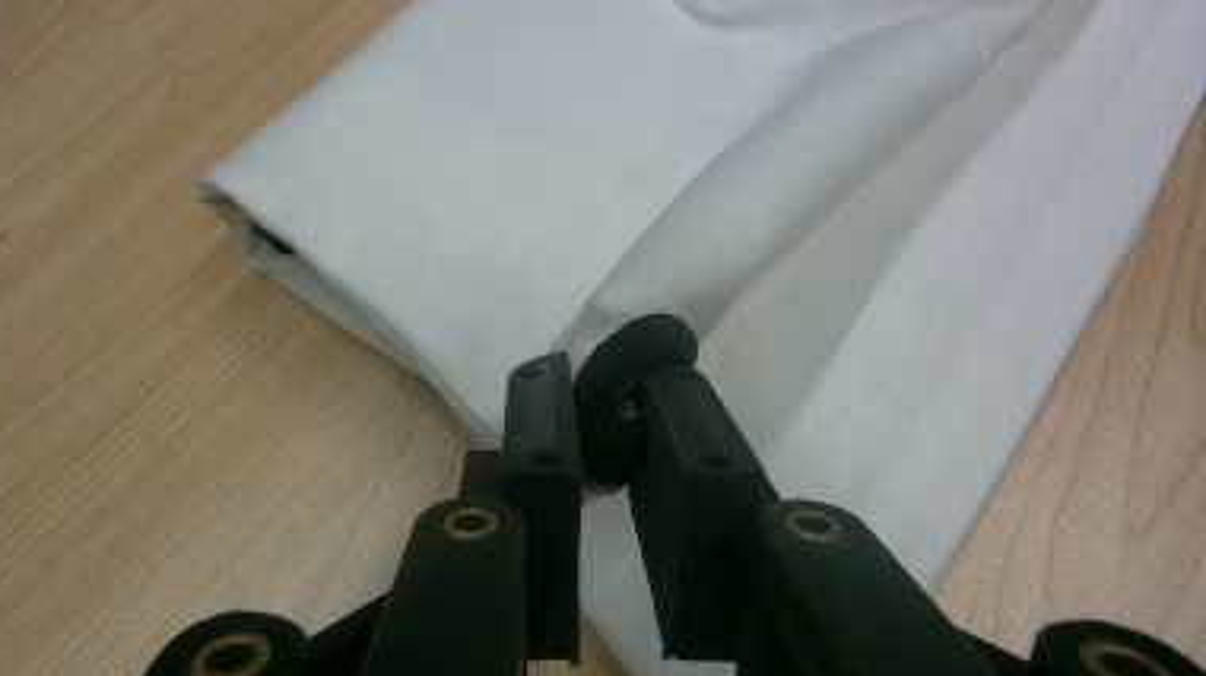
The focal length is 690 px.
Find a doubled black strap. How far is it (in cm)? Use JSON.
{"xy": [652, 347], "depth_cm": 10.1}
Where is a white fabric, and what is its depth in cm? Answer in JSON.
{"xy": [610, 147], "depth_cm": 17.8}
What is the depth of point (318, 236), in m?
0.162
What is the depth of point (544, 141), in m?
0.179
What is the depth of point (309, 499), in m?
0.152
